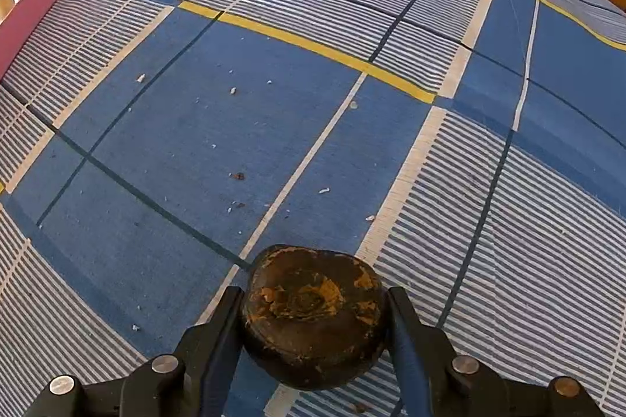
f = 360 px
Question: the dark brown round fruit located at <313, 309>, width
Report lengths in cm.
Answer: About 4.5 cm.

